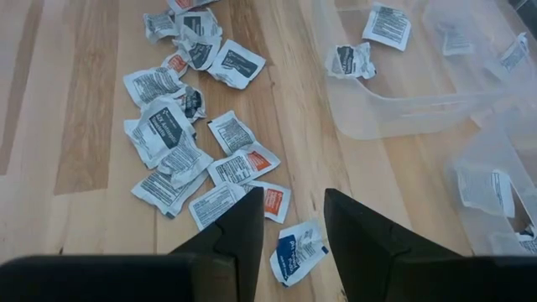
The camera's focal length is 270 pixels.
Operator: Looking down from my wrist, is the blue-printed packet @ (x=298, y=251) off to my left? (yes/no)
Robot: no
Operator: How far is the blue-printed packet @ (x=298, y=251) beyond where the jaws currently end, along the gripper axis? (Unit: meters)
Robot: Approximately 0.083 m.
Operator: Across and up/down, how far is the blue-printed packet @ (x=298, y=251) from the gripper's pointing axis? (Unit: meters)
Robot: Right 0.014 m / down 0.099 m.
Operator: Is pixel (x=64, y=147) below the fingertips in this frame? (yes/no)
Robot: No.
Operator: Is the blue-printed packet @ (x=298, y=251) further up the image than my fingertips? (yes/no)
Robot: No.
